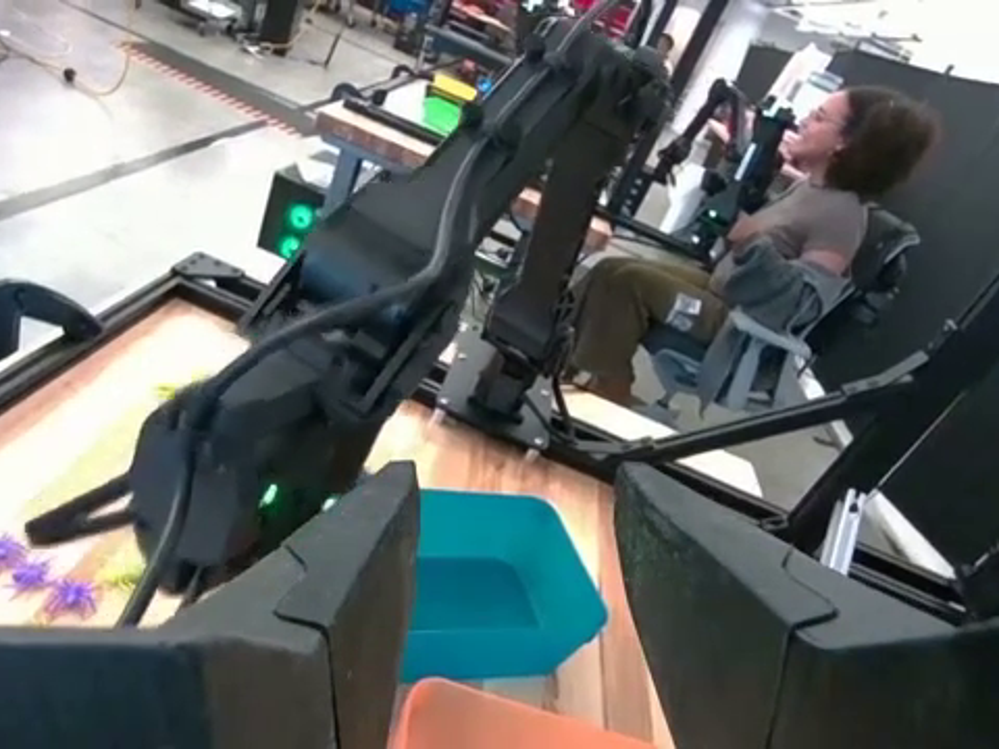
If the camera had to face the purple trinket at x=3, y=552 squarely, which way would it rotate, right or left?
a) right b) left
b
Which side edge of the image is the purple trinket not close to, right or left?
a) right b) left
a
